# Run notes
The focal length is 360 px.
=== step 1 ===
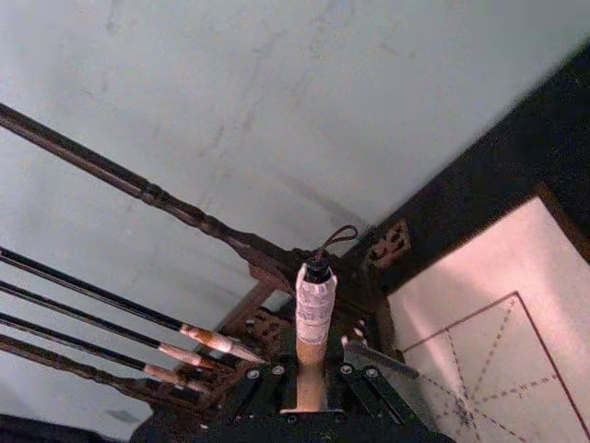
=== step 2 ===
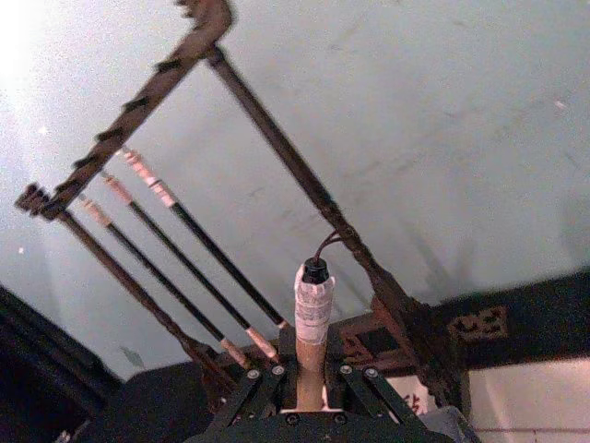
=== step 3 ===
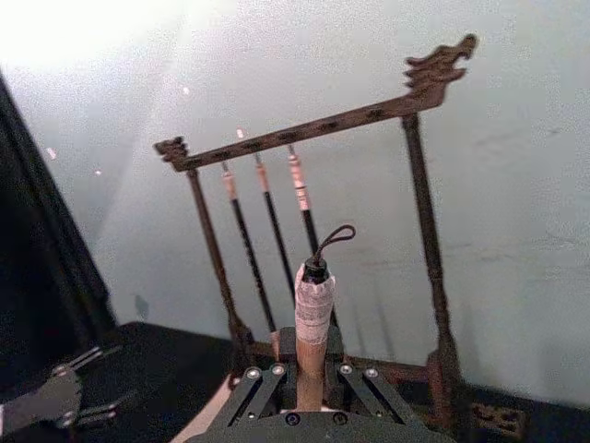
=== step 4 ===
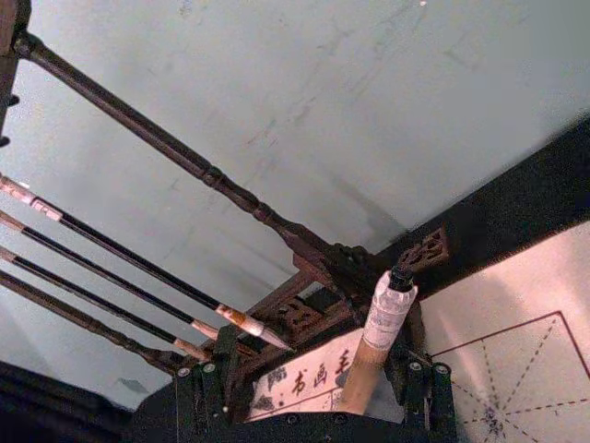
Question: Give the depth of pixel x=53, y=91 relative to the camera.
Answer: 340 mm

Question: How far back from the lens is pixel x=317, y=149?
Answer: 340 mm

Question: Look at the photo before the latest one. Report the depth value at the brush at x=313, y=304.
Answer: 122 mm

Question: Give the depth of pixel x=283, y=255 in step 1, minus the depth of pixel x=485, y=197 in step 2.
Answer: -68 mm

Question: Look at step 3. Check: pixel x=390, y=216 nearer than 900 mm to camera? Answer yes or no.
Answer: yes

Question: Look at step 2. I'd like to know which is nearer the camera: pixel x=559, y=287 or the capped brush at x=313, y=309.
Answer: the capped brush at x=313, y=309

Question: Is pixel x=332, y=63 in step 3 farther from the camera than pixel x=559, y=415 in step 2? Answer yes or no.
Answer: yes

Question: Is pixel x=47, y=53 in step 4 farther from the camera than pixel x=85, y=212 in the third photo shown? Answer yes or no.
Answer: no

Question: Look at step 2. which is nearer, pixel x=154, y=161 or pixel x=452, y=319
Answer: pixel x=452, y=319

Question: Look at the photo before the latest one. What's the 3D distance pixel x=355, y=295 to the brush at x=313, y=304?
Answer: 389 mm

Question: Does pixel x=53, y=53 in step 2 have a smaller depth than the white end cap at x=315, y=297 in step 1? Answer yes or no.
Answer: no

